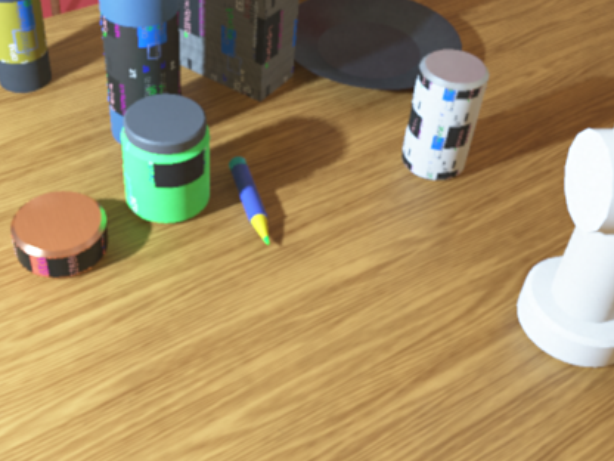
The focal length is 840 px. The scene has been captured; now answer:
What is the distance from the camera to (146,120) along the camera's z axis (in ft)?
2.462

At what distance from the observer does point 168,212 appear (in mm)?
784

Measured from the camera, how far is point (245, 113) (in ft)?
3.063

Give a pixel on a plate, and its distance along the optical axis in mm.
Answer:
(369, 39), 1054 mm

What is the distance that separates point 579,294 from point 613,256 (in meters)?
0.053

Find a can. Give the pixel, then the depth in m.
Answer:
(59, 234), 0.732 m

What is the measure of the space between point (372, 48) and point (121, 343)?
52.5cm

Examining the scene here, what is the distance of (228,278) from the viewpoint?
75.9 centimetres

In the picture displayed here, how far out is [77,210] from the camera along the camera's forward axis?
0.755 metres

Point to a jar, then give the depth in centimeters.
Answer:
(166, 158), 74.1 centimeters

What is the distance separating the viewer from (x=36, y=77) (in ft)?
3.022

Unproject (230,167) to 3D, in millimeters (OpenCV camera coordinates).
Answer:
(-78, -64, 849)

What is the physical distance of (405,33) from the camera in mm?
1070

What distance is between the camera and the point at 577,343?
2.307ft

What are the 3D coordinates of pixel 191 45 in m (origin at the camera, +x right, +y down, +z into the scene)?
(-0.134, -0.215, 0.958)
